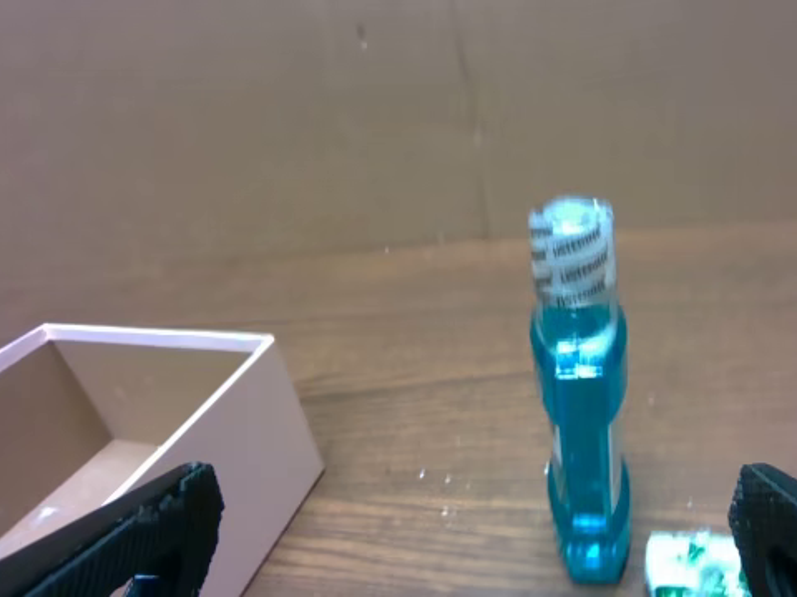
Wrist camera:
Please report the left/right offset of the bottle at pixel <578, 334> from the gripper. Use centimetres. Reply in plain English.

Approximately 3.9 cm right.

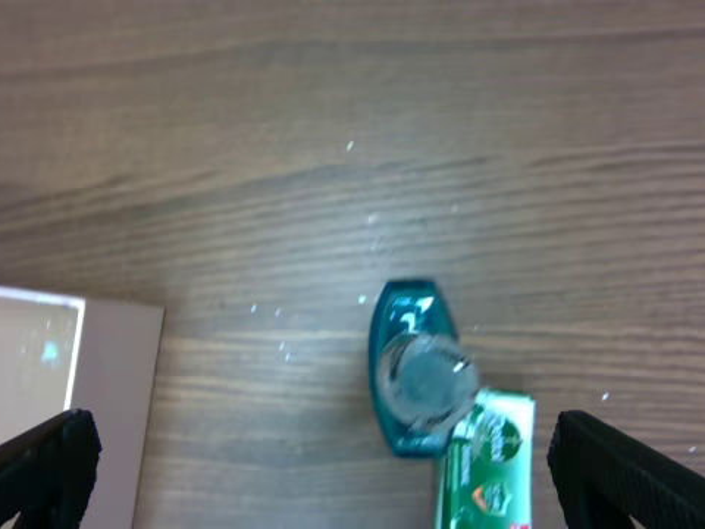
Please report the left/right offset of the green packet at pixel <483, 469> from the gripper. Use centimetres. Reply in plain English.

Approximately 9.8 cm right.

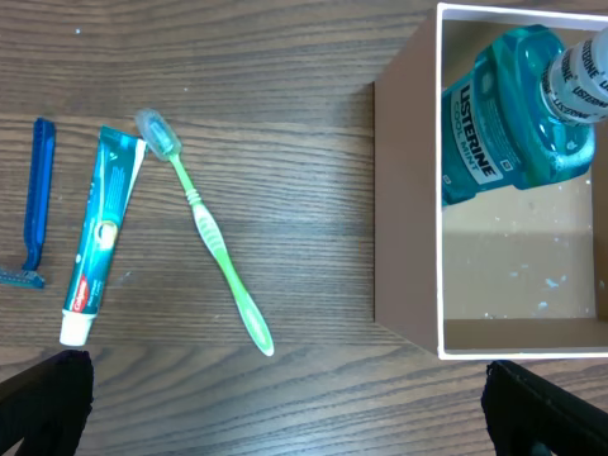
Please report the left/right offset of the green toothbrush at pixel <156, 132> from the gripper. Use centimetres. Reply in plain English.

Approximately 8.5 cm left.

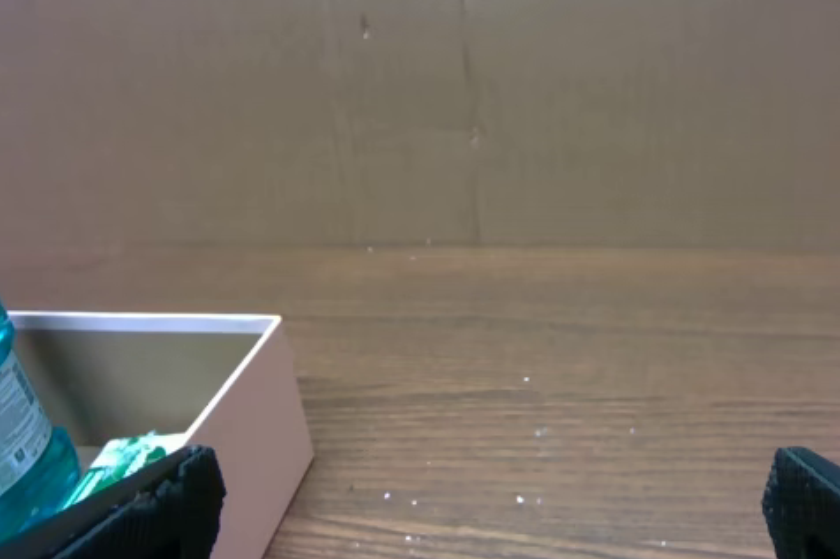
Please report the left/right offset of the bottle at pixel <2, 459> from the gripper. Use centimetres. Reply in plain English.

Approximately 24.4 cm left.

